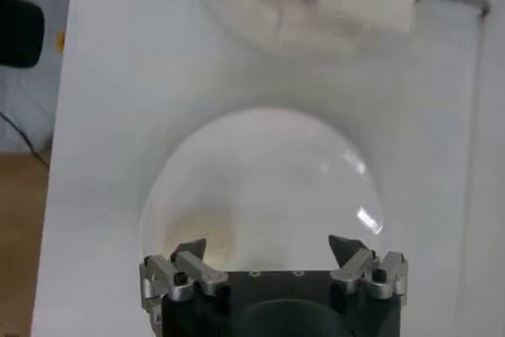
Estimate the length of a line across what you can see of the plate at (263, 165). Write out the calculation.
Actual size ≈ 29.0 cm
Edge pixels: (151, 191), (375, 187)
Size in pixels = √((375 − 151)² + (191 − 187)²) = 224 px
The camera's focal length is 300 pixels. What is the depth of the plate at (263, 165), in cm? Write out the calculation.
Depth = focal length × actual size / size in pixels = 300 × 29.0 / 224 = 38.8 cm
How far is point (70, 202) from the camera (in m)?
0.332
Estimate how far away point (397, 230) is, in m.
0.439
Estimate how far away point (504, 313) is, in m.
0.491
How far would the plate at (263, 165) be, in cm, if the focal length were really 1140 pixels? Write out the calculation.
Depth = focal length × actual size / size in pixels = 1140 × 29.0 / 224 = 147.6 cm
